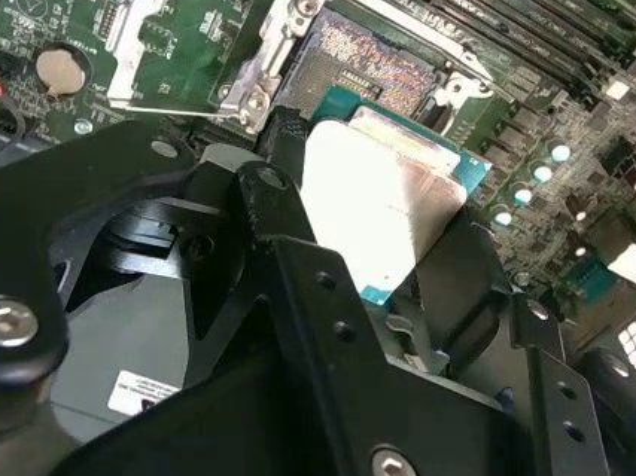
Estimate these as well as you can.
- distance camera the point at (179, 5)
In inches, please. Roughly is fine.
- About 9 in.
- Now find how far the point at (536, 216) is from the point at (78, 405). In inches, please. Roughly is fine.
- About 8 in.
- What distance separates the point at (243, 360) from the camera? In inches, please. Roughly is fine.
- About 3 in.
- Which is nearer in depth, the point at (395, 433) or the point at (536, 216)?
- The point at (395, 433).
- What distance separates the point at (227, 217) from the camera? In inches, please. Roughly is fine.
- About 4 in.
